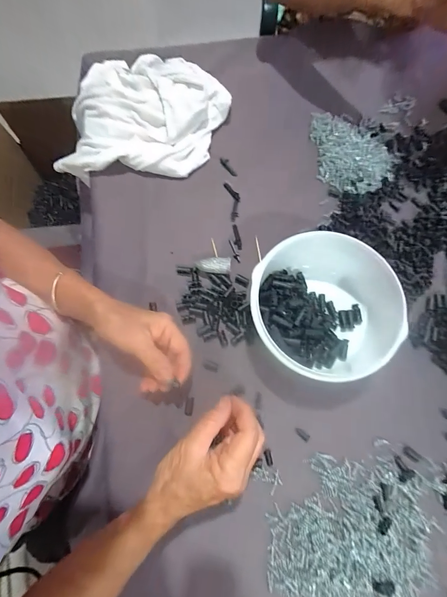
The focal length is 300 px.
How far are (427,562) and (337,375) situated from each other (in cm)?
22.2

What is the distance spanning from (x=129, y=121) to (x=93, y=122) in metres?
0.054

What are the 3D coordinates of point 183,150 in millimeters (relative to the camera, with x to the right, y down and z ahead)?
(-59, -216, 440)

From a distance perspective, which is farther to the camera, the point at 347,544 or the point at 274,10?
the point at 274,10

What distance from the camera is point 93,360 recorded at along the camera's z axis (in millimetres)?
412

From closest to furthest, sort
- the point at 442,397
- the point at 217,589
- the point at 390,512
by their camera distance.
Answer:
the point at 217,589 < the point at 390,512 < the point at 442,397

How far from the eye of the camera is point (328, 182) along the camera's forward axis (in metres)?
0.451

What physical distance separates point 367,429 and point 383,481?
0.054 m

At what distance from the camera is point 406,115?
48.2 centimetres

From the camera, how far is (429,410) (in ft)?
1.191

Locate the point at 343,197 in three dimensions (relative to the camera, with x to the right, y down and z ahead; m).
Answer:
(0.174, -0.146, 0.439)

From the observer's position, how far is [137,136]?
1.468 ft

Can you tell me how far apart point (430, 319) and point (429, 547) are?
251 mm

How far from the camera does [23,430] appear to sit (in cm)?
26.1

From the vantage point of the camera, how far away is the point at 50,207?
2.704 feet

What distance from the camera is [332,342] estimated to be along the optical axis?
1.230 feet

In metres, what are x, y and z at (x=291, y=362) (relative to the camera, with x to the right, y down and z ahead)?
(0.069, 0.065, 0.307)

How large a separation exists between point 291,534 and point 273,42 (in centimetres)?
72.4

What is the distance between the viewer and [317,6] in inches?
16.70

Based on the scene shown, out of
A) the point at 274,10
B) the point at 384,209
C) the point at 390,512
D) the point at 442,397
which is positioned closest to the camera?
the point at 390,512

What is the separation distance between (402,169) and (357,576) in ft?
1.683

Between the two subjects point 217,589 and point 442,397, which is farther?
point 442,397

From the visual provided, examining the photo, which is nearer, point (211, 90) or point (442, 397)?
point (442, 397)
